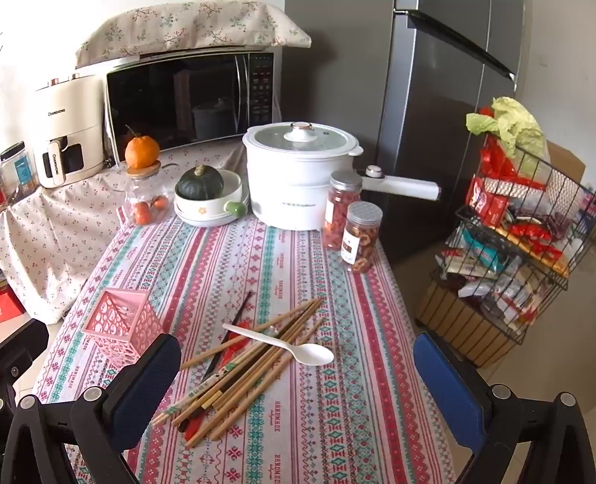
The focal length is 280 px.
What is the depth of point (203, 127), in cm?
66.8
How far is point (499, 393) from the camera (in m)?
0.060
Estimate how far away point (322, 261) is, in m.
0.521
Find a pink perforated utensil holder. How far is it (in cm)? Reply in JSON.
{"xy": [123, 325], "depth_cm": 33.3}
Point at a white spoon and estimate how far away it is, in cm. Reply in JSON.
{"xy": [313, 355], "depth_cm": 35.7}
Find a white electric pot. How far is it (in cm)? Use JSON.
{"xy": [292, 160], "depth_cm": 46.6}
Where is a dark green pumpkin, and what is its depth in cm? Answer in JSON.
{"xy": [201, 182], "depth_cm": 54.1}
